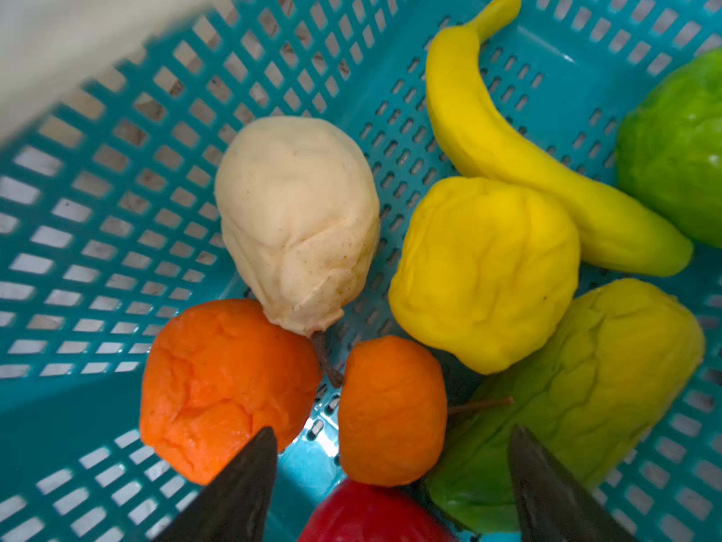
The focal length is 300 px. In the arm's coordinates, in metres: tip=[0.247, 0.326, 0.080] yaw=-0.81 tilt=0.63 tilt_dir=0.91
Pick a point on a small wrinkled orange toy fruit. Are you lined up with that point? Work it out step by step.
Small wrinkled orange toy fruit: pixel (389, 376)
Spot straight below the gripper: (393, 428)
Offset right in the picture ≈ -0.001 m
Offset up in the picture ≈ 0.016 m
Picture right, in the arm's axes = (cos(yaw), sin(yaw)) = (cos(-0.81), sin(-0.81)) = (0.689, -0.724)
Picture up, in the arm's axes = (-sin(yaw), cos(yaw)) = (0.724, 0.689)
Move = offset right × picture right + offset up × picture up = -0.001 × (0.689, -0.724) + 0.016 × (0.724, 0.689) = (0.011, 0.012) m
New position = tip + move = (0.247, 0.326) + (0.011, 0.012) = (0.258, 0.338) m
Length of the move = √(0.011² + 0.012²) = 0.016 m
Lined up (within 0.02 m)? 0.016 < 0.02, so yes
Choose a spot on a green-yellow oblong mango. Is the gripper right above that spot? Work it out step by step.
Green-yellow oblong mango: pixel (585, 389)
Spot straight below the gripper: (393, 428)
Offset right in the picture ≈ 0.067 m
Offset up in the picture ≈ 0.012 m
Picture right, in the arm's axes = (cos(yaw), sin(yaw)) = (cos(-0.81), sin(-0.81)) = (0.689, -0.724)
Picture up, in the arm's axes = (-sin(yaw), cos(yaw)) = (0.724, 0.689)
Move = offset right × picture right + offset up × picture up = 0.067 × (0.689, -0.724) + 0.012 × (0.724, 0.689) = (0.055, -0.040) m
New position = tip + move = (0.247, 0.326) + (0.055, -0.040) = (0.302, 0.286) m
Length of the move = √(0.055² + (-0.040)²) = 0.068 m
Lined up (within 0.02 m)? 0.068 ≥ 0.02, so no
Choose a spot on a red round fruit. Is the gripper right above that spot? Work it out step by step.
Red round fruit: pixel (369, 516)
Spot straight below the gripper: (393, 428)
Offset right in the picture ≈ -0.010 m
Offset up in the picture ≈ -0.031 m
Picture right, in the arm's axes = (cos(yaw), sin(yaw)) = (cos(-0.81), sin(-0.81)) = (0.689, -0.724)
Picture up, in the arm's axes = (-sin(yaw), cos(yaw)) = (0.724, 0.689)
Move = offset right × picture right + offset up × picture up = -0.010 × (0.689, -0.724) + (-0.031) × (0.724, 0.689) = (-0.029, -0.014) m
New position = tip + move = (0.247, 0.326) + (-0.029, -0.014) = (0.218, 0.312) m
Length of the move = √((-0.029)² + (-0.014)²) = 0.032 m
Lined up (within 0.02 m)? 0.032 ≥ 0.02, so no
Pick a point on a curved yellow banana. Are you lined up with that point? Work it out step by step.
Curved yellow banana: pixel (506, 141)
Spot straight below the gripper: (393, 428)
Offset right in the picture ≈ 0.048 m
Offset up in the picture ≈ 0.104 m
Picture right, in the arm's axes = (cos(yaw), sin(yaw)) = (cos(-0.81), sin(-0.81)) = (0.689, -0.724)
Picture up, in the arm's axes = (-sin(yaw), cos(yaw)) = (0.724, 0.689)
Move = offset right × picture right + offset up × picture up = 0.048 × (0.689, -0.724) + 0.104 × (0.724, 0.689) = (0.108, 0.037) m
New position = tip + move = (0.247, 0.326) + (0.108, 0.037) = (0.355, 0.363) m
Length of the move = √(0.108² + 0.037²) = 0.114 m
Lined up (within 0.02 m)? 0.114 ≥ 0.02, so no
